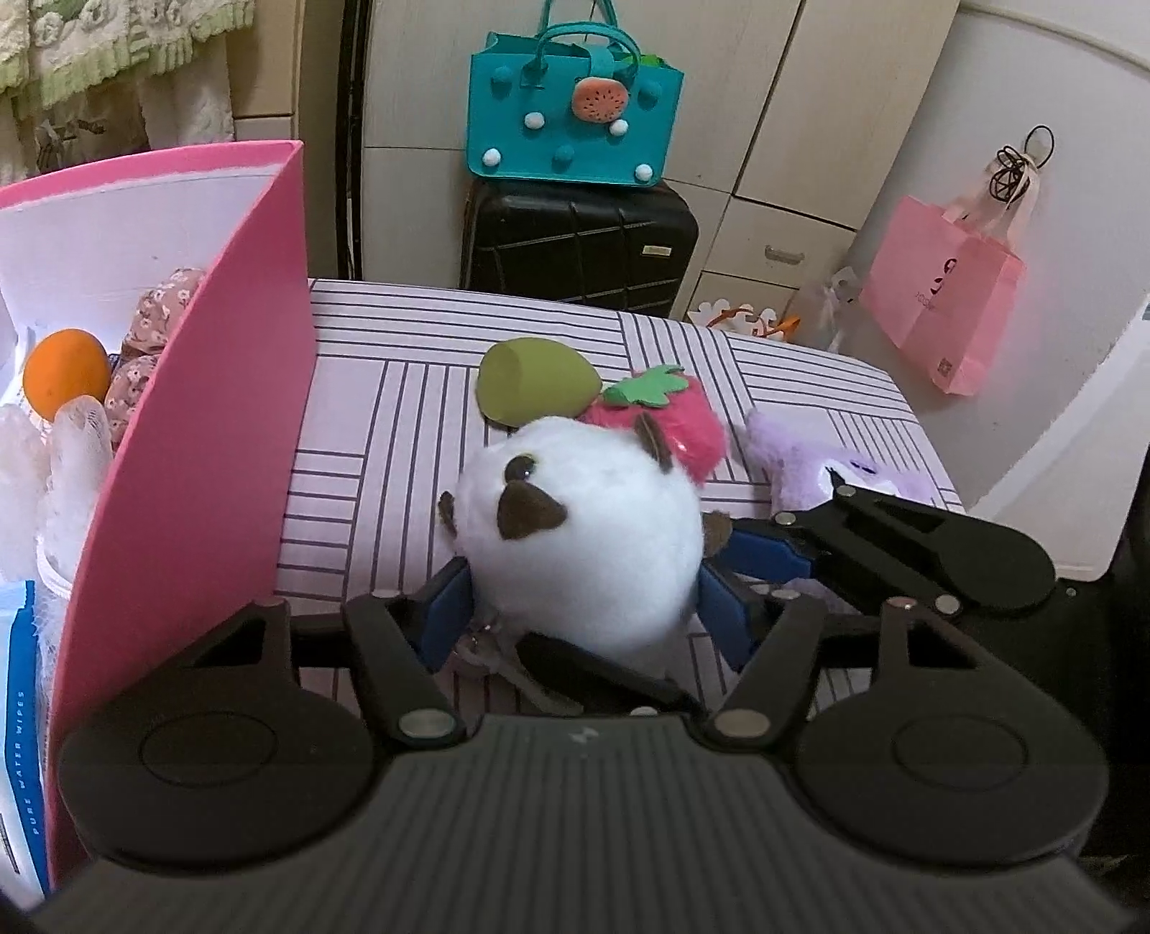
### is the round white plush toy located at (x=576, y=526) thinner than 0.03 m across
nope

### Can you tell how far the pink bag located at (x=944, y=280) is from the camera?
0.703 m

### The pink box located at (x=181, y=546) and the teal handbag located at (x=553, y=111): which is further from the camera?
the teal handbag

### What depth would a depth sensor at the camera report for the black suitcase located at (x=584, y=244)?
0.730 m

